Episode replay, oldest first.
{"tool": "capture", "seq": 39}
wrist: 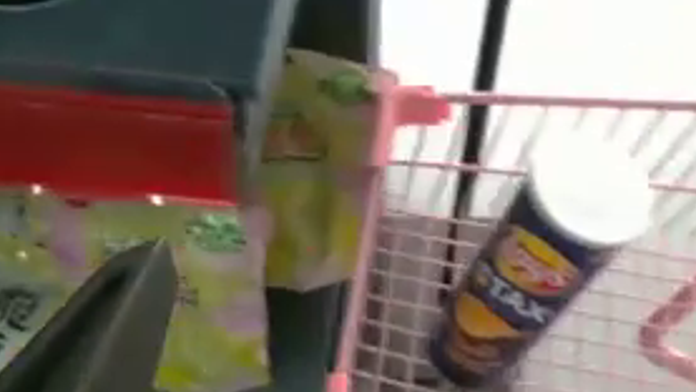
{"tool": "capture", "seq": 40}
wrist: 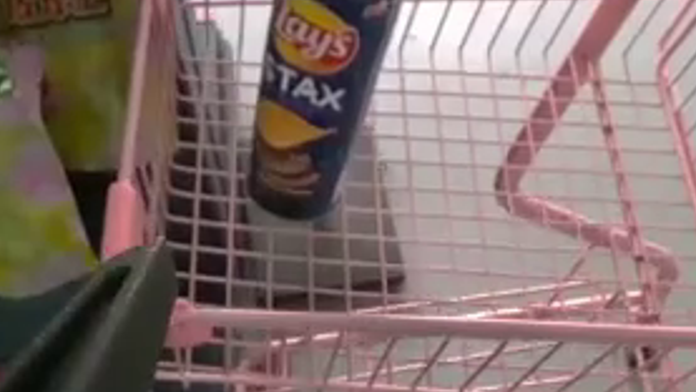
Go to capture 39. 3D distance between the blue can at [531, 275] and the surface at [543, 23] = 135 cm
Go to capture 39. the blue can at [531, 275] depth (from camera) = 45 cm
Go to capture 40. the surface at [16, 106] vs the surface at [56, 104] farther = the surface at [56, 104]
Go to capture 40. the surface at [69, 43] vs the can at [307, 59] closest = the can at [307, 59]
